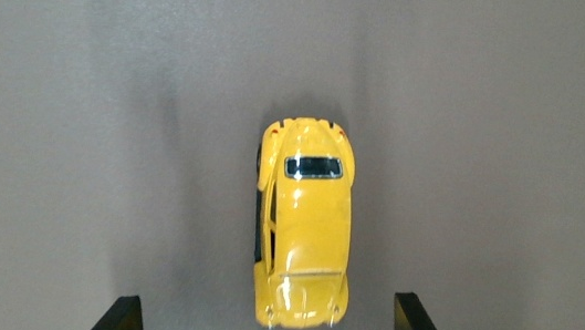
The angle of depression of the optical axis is 77°.
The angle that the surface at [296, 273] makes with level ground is 18°.
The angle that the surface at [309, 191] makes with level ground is 8°.
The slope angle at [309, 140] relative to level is 38°.
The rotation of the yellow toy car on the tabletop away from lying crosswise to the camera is 89°.
